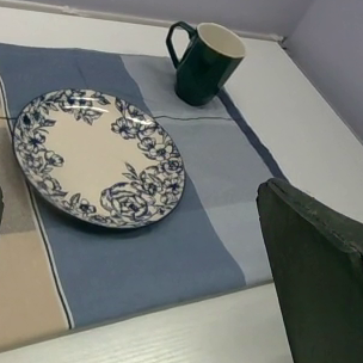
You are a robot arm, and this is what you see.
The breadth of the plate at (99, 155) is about 21 cm.
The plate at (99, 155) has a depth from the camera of 57 cm.
